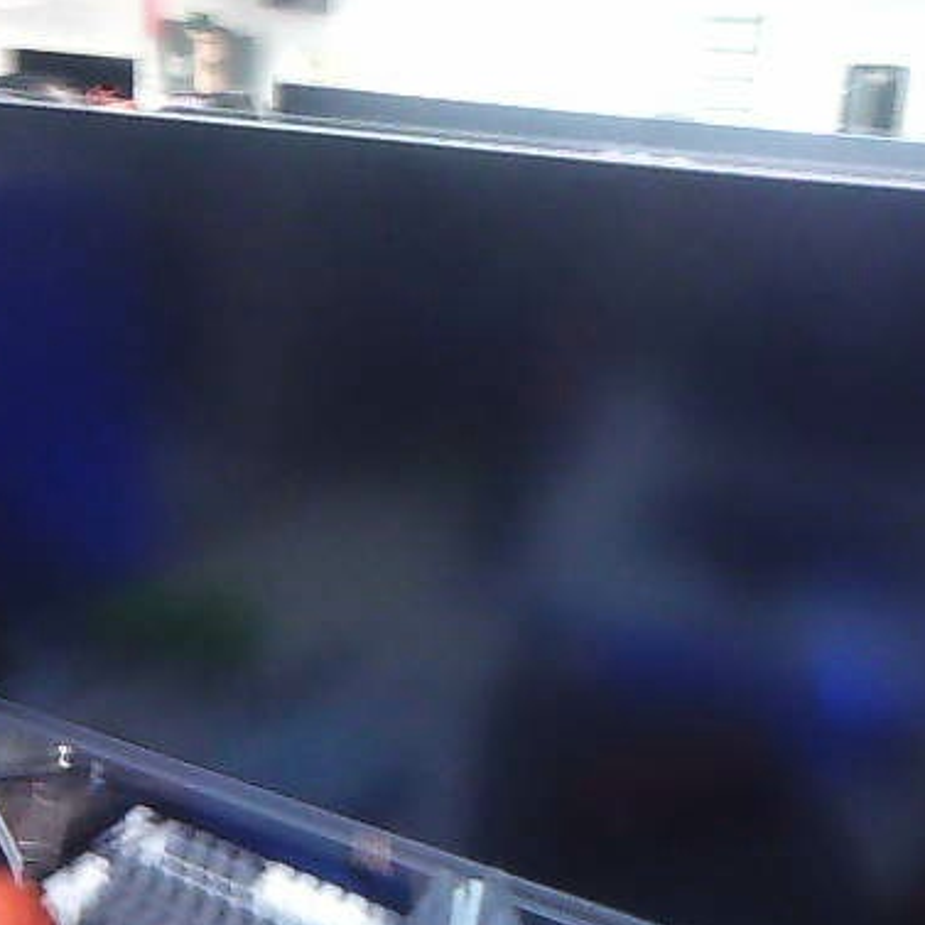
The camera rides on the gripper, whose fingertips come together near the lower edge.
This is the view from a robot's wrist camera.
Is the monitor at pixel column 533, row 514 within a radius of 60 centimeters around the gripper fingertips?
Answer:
Yep.
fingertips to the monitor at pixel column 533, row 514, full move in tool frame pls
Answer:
Left by 1.4 centimeters, then down by 19.1 centimeters, then forward by 33.8 centimeters.
